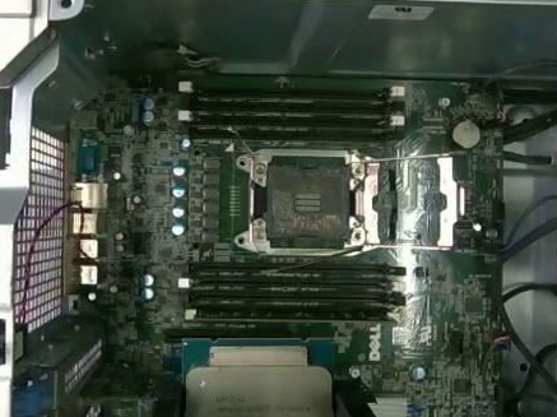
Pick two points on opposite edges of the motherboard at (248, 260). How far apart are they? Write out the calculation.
Actual size: about 29.8 cm
Edges: (73, 256), (499, 268)
Apparent size = sqrt((499 - 73)^2 + (268 - 256)^2) = 426 px
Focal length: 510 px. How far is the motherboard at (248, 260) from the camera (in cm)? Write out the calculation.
Depth = focal length * actual size / apparent size = 510 * 29.8 / 426 = 35.7 cm
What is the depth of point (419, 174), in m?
0.364
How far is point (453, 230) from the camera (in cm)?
35.8
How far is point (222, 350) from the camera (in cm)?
14.6
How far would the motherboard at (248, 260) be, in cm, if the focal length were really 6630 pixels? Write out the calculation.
Depth = focal length * actual size / apparent size = 6630 * 29.8 / 426 = 463.8 cm
